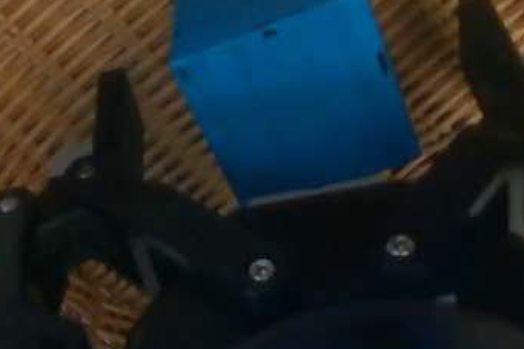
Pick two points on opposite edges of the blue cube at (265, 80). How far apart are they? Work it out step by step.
True size ≈ 4.9 cm
Edges: (189, 107), (383, 39)
Apparent size = √((383 - 189)² + (107 - 39)²) = 206 px
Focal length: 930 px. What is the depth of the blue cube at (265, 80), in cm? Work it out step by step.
Depth = focal length · true size / apparent size = 930 · 4.9 / 206 = 22.1 cm
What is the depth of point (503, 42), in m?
0.199
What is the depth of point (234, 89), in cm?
22.8
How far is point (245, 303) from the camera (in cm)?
13.6
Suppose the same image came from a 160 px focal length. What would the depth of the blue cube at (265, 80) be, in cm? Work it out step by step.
Depth = focal length · true size / apparent size = 160 · 4.9 / 206 = 3.8 cm
